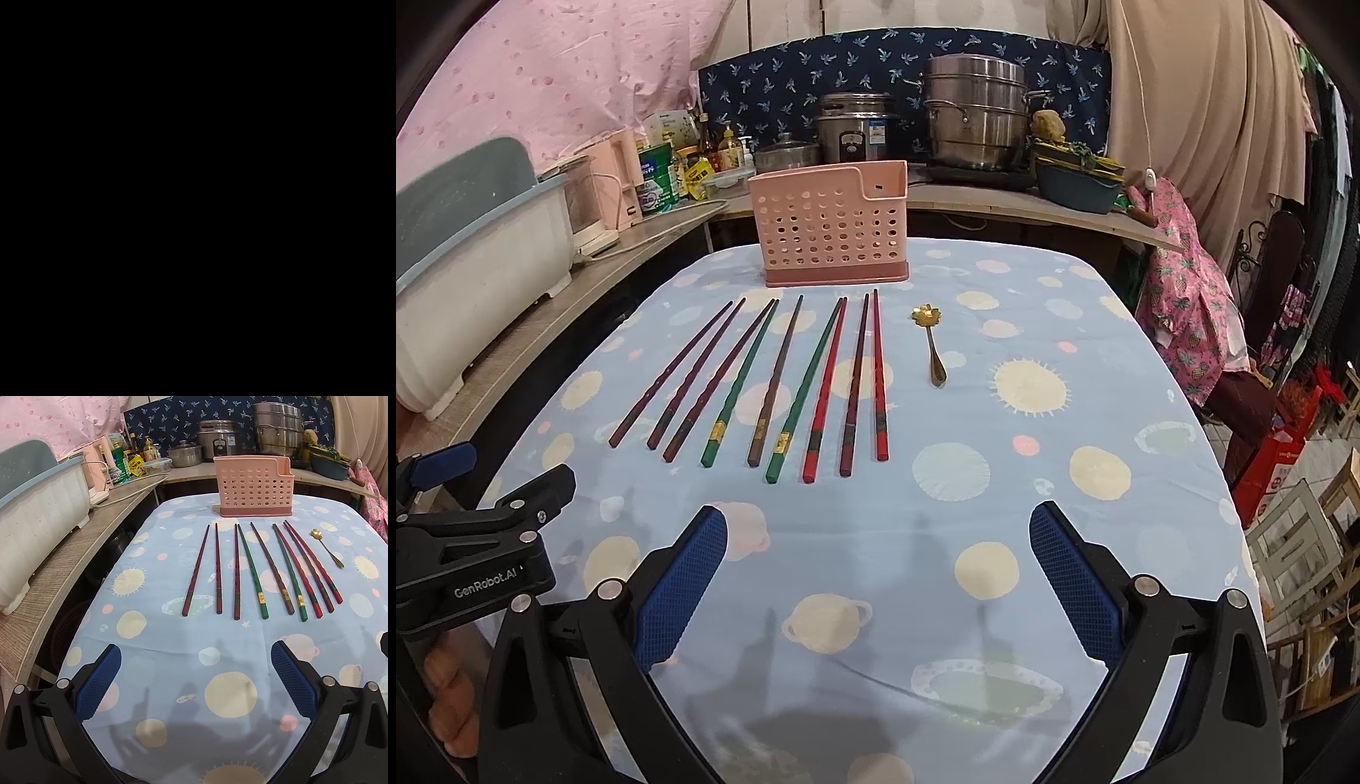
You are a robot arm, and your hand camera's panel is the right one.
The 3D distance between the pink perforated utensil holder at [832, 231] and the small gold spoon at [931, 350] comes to 0.20 m.
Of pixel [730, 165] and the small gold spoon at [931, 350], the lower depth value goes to the small gold spoon at [931, 350].
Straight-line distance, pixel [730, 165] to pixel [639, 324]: 0.86 m.
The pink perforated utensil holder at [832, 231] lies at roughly 0.40 m from the camera.
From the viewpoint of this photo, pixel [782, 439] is 0.25 m away.
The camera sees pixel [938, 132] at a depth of 0.76 m.
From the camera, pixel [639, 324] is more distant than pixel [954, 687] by 0.28 m.
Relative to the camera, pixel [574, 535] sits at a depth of 0.19 m.
